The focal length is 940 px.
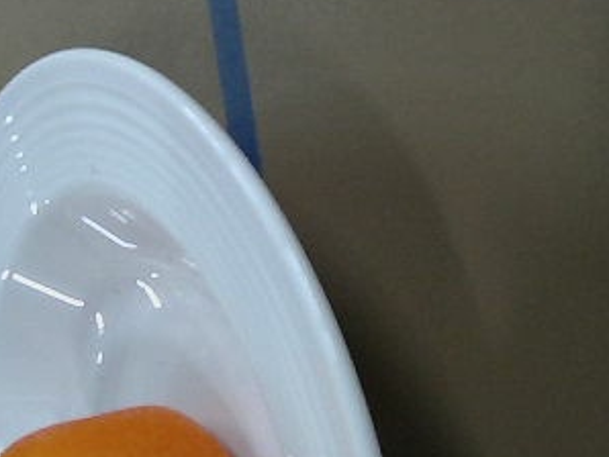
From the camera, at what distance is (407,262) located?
19.4 cm

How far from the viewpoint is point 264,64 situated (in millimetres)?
221

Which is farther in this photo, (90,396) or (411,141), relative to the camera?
(90,396)

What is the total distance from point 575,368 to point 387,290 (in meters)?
0.04

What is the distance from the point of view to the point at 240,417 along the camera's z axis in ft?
0.66

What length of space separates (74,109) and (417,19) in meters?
0.07

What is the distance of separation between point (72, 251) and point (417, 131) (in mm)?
94

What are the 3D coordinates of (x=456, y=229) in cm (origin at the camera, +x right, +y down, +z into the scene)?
(3.0, 0.0, 18.4)

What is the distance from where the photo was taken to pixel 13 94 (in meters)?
0.22

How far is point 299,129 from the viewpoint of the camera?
0.702 feet

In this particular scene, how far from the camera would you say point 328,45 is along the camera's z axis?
206mm

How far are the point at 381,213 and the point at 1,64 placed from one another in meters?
0.17

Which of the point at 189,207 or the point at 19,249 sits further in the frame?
the point at 19,249

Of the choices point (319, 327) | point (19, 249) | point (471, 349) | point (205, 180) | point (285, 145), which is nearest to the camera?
point (319, 327)

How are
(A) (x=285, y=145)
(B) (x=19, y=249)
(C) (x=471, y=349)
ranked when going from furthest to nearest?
(B) (x=19, y=249) > (A) (x=285, y=145) > (C) (x=471, y=349)

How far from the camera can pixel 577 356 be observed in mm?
168

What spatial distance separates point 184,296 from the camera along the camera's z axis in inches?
8.39

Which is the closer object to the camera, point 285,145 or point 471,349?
point 471,349

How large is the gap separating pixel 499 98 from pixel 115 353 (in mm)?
121

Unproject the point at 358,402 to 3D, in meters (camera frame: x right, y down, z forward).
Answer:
(0.008, 0.024, 0.133)

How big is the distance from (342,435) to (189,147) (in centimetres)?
5.7

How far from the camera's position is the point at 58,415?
0.849 feet

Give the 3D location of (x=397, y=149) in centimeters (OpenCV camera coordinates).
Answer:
(1.9, -1.6, 19.4)
